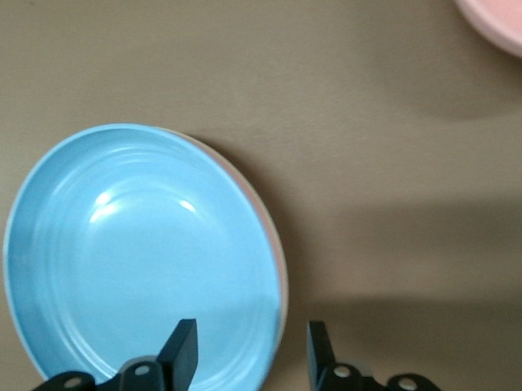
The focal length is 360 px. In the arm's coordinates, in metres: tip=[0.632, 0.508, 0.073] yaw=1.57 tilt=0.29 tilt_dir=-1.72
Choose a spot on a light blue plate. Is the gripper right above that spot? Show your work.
Light blue plate: pixel (137, 233)
Spot straight below the gripper: (279, 308)
Error right in the picture ≈ -0.105 m
Error up in the picture ≈ 0.038 m
Picture right, in the arm's axes = (cos(yaw), sin(yaw)) = (cos(1.57), sin(1.57)) = (0.001, 1.000)
Picture up, in the arm's axes = (-sin(yaw), cos(yaw)) = (-1.000, 0.001)
Move = error right × picture right + error up × picture up = -0.105 × (0.001, 1.000) + 0.038 × (-1.000, 0.001) = (-0.038, -0.105) m
New position = tip + move = (0.632, 0.508) + (-0.038, -0.105) = (0.594, 0.403) m
Distance to move = √((-0.038)² + (-0.105)²) = 0.112 m
Lined up (within 0.02 m)? 0.112 ≥ 0.02, so no
